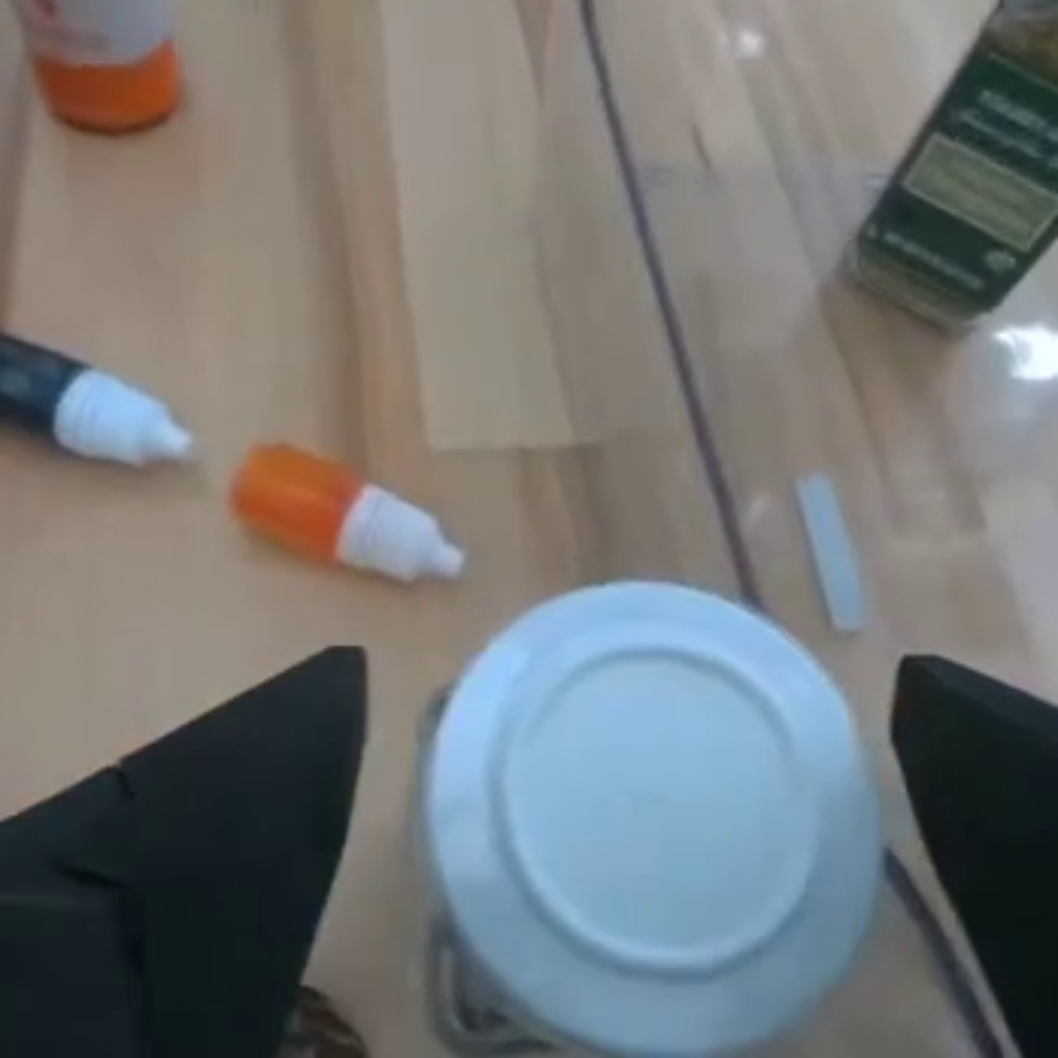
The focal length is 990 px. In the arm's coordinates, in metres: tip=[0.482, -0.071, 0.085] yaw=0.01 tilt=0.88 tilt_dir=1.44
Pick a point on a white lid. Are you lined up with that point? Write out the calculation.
White lid: at (644, 762)
Spot straight below the gripper: (653, 684)
Gap right in the image ≈ -0.004 m
Gap up in the image ≈ -0.012 m
Image right, in the arm's axes = (cos(yaw), sin(yaw)) = (cos(0.01), sin(0.01)) = (1.000, 0.010)
Image up, in the arm's axes = (-sin(yaw), cos(yaw)) = (-0.010, 1.000)
Move = gap right * image right + gap up * image up = -0.004 * (1.000, 0.010) + (-0.012) * (-0.010, 1.000) = (-0.004, -0.012) m
New position = tip + move = (0.482, -0.071) + (-0.004, -0.012) = (0.478, -0.083) m
Distance to move = sqrt((-0.004)^2 + (-0.012)^2) = 0.013 m
Lined up (within 0.02 m)? 0.013 < 0.02, so yes
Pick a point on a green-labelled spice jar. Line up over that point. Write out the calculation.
Green-labelled spice jar: at (1023, 134)
Spot straight below the gripper: (653, 684)
Gap right in the image ≈ 0.098 m
Gap up in the image ≈ 0.142 m
Image right, in the arm's axes = (cos(yaw), sin(yaw)) = (cos(0.01), sin(0.01)) = (1.000, 0.010)
Image up, in the arm's axes = (-sin(yaw), cos(yaw)) = (-0.010, 1.000)
Move = gap right * image right + gap up * image up = 0.098 * (1.000, 0.010) + 0.142 * (-0.010, 1.000) = (0.097, 0.143) m
New position = tip + move = (0.482, -0.071) + (0.097, 0.143) = (0.579, 0.072) m
Distance to move = sqrt(0.097^2 + 0.143^2) = 0.173 m
Lined up to begin with (within 0.02 m)? 0.173 >= 0.02, so no
